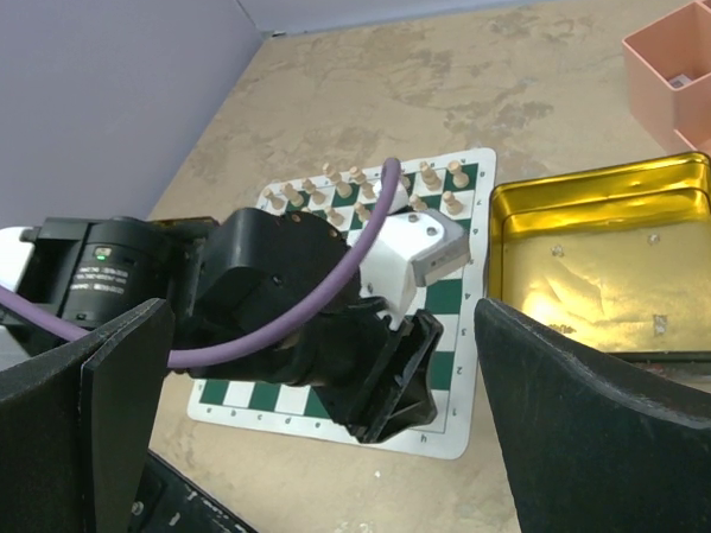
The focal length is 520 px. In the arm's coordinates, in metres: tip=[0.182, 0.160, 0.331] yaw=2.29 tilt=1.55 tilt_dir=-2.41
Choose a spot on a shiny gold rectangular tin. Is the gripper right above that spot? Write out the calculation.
Shiny gold rectangular tin: pixel (609, 262)
Where the gripper would land: (548, 508)
Offset right in the picture ≈ 0.098 m
Offset up in the picture ≈ 0.183 m
Picture right, in the arm's axes = (cos(yaw), sin(yaw)) = (cos(2.29), sin(2.29)) = (-0.659, 0.752)
Picture up, in the arm's axes = (-sin(yaw), cos(yaw)) = (-0.752, -0.659)
Move = offset right · picture right + offset up · picture up = 0.098 · (-0.659, 0.752) + 0.183 · (-0.752, -0.659) = (-0.202, -0.047) m
New position = tip + move = (0.182, 0.160) + (-0.202, -0.047) = (-0.020, 0.113) m
Distance to move = √((-0.202)² + (-0.047)²) = 0.207 m
Lined up (within 0.02 m)? 0.207 ≥ 0.02, so no
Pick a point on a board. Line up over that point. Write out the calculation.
Board: pixel (264, 407)
Where the gripper would land: (548, 508)
Offset right in the picture ≈ -0.261 m
Offset up in the picture ≈ 0.125 m
Picture right, in the arm's axes = (cos(yaw), sin(yaw)) = (cos(2.29), sin(2.29)) = (-0.659, 0.752)
Picture up, in the arm's axes = (-sin(yaw), cos(yaw)) = (-0.752, -0.659)
Move = offset right · picture right + offset up · picture up = -0.261 · (-0.659, 0.752) + 0.125 · (-0.752, -0.659) = (0.078, -0.279) m
New position = tip + move = (0.182, 0.160) + (0.078, -0.279) = (0.260, -0.119) m
Distance to move = √(0.078² + (-0.279)²) = 0.290 m
Lined up before moving (within 0.02 m)? 0.290 ≥ 0.02, so no
